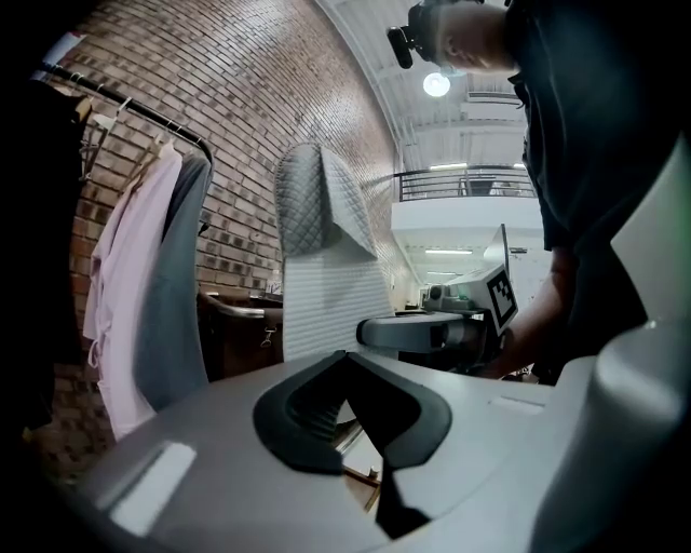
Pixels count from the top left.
Query: How far from the camera would you say point x=422, y=136 is? Measure in m. Answer in a sentence.
Result: The distance between the lens and point x=422, y=136 is 3.51 m.
Query: How far from the camera would you say point x=244, y=290 is? Measure in m. Answer in a sentence.
Result: The distance between the lens and point x=244, y=290 is 0.73 m.
Query: How far from the camera would you say point x=368, y=301 is? Measure in m. Answer in a sentence.
Result: The distance between the lens and point x=368, y=301 is 0.16 m.
Query: How far from the camera would you say point x=355, y=137 is? Measure in m. Answer in a sentence.
Result: The distance between the lens and point x=355, y=137 is 1.73 m.
Query: How far from the camera would you say point x=227, y=183 is? Measure in m. Answer in a sentence.
Result: The distance between the lens and point x=227, y=183 is 0.60 m.
